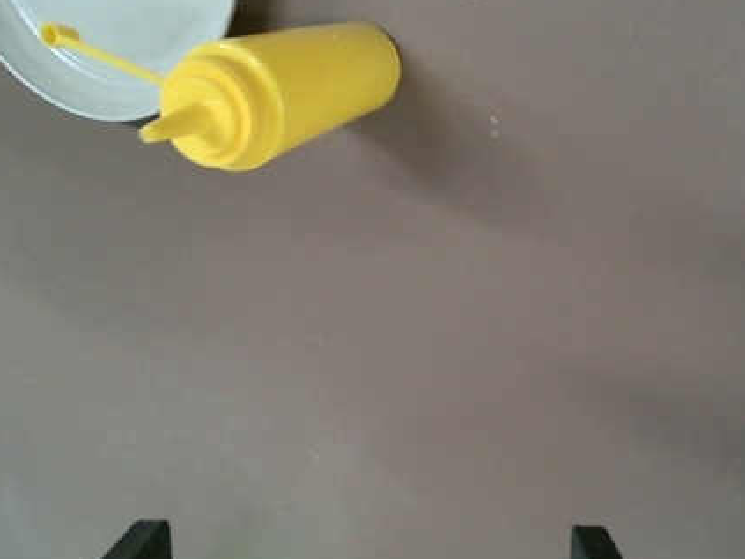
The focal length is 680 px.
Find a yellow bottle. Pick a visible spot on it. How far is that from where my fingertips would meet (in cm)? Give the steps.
Where the fingertips would meet: pixel (376, 540), depth ≈ 16.4 cm
Yellow bottle: pixel (243, 99), depth ≈ 23.0 cm
Ahead = object depth − fingertip depth = 23.0 − 16.4 = 6.6 cm
Right of the fingertips ≈ -4.9 cm
Down from the fingertips ≈ -12.5 cm
Distance = √(ahead² + right² + down²) = √(6.6² + (-4.9)² + (-12.5)²) = 15.0 cm
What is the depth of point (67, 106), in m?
0.406
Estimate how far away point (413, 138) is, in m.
0.374
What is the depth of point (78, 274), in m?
0.493
